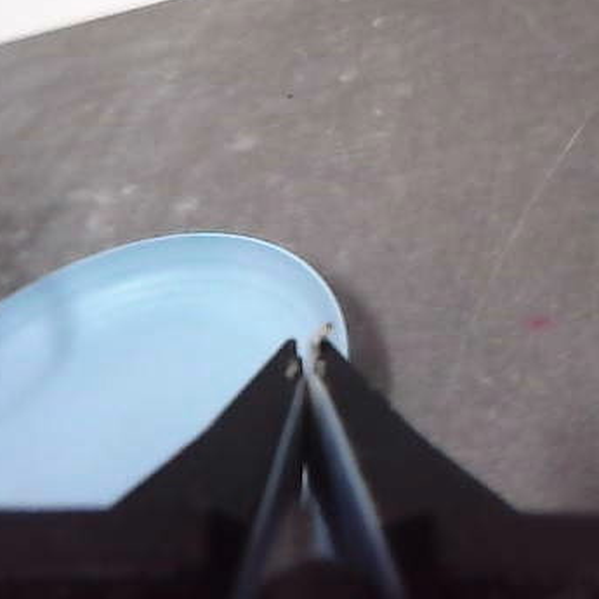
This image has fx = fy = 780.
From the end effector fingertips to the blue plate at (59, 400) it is 232mm.
